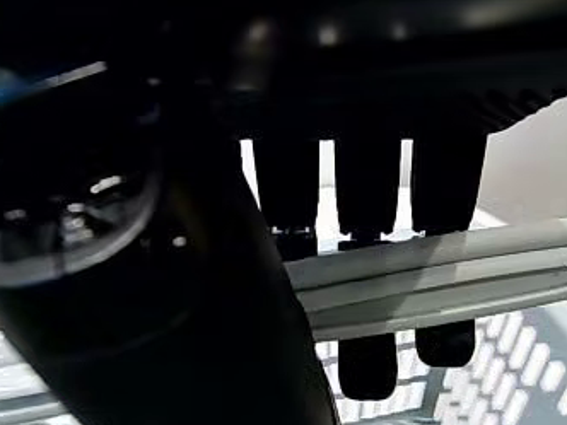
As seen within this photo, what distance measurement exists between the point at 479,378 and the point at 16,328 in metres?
0.353

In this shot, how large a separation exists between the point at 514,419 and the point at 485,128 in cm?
29.6

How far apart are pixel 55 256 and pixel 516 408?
1.076 feet

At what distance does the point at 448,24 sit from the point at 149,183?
0.035 m

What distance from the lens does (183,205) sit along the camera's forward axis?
2.20 inches

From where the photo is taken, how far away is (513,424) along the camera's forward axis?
31.0 centimetres

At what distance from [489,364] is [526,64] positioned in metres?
0.319

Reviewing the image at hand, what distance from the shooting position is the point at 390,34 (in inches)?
2.25

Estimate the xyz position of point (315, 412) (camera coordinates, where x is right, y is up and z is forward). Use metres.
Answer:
(0.004, -0.028, 0.068)

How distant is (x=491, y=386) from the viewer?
332mm

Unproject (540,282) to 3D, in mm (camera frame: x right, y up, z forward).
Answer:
(59, -16, 112)

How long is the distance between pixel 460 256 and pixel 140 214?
7.7cm

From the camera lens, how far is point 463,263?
10.9 centimetres

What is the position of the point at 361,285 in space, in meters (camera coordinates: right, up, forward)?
(0.017, -0.016, 0.109)

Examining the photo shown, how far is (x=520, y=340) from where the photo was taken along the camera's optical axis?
29.7 cm

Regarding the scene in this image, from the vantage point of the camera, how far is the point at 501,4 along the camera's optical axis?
5.6 cm

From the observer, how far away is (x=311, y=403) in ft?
0.221

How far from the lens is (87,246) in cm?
5.4
